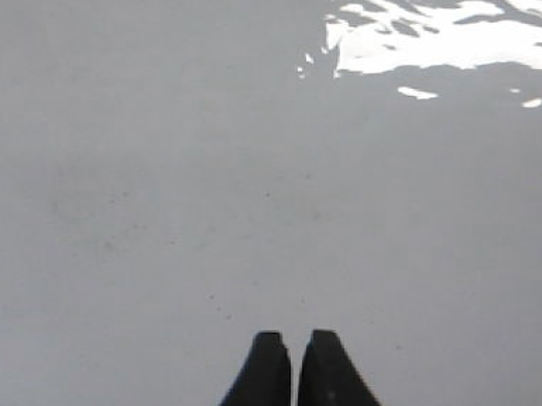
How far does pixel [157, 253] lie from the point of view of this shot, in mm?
172 millimeters

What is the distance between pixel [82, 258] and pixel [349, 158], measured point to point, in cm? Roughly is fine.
7 centimeters

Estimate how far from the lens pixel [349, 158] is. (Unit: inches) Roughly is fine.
7 inches

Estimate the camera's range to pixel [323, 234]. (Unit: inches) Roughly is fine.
7 inches

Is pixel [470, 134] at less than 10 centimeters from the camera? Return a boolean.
false

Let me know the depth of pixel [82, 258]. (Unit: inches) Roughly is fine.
7 inches

